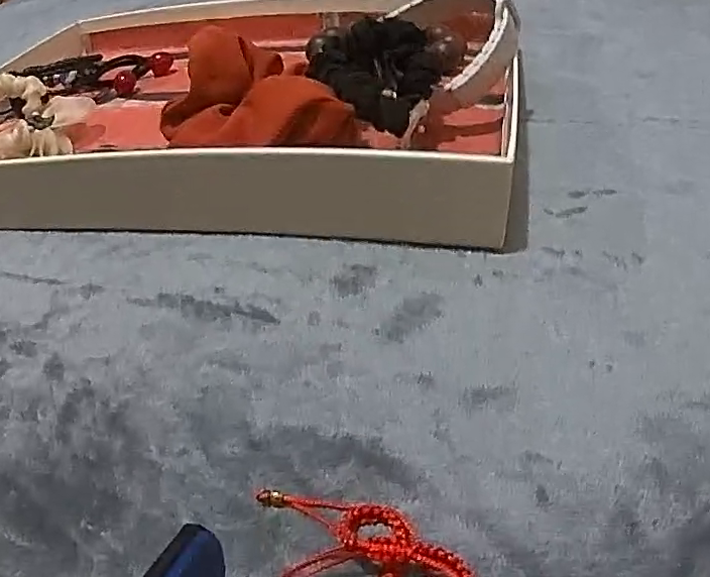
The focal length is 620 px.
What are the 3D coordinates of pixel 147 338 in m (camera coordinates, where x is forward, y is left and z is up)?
(0.185, 0.064, -0.014)

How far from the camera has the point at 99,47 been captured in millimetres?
438

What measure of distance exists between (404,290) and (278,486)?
77 millimetres

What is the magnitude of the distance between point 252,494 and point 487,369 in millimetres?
71

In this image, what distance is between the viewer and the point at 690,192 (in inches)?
9.10

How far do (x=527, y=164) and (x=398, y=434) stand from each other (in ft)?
0.50

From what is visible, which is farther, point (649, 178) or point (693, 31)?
point (693, 31)

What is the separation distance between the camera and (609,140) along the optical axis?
0.897ft

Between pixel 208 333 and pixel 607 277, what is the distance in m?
0.13

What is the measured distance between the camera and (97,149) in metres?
0.30

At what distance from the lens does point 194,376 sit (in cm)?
17.2

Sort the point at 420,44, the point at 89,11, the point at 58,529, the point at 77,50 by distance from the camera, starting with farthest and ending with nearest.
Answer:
the point at 89,11 → the point at 77,50 → the point at 420,44 → the point at 58,529

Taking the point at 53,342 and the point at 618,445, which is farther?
the point at 53,342

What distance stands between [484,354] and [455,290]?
2.9 cm

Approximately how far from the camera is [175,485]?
14.6 centimetres

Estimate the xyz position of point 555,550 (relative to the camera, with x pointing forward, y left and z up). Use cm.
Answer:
(12.5, -4.3, -5.8)

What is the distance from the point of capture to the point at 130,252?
0.721ft

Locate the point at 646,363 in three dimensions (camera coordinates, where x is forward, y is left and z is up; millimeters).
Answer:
(162, -82, -20)

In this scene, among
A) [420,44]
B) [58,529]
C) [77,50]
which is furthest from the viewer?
[77,50]

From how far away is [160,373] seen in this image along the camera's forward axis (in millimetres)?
173

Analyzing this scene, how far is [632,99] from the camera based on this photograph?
1.039ft

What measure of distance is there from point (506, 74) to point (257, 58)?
113 mm

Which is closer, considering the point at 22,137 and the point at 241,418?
the point at 241,418
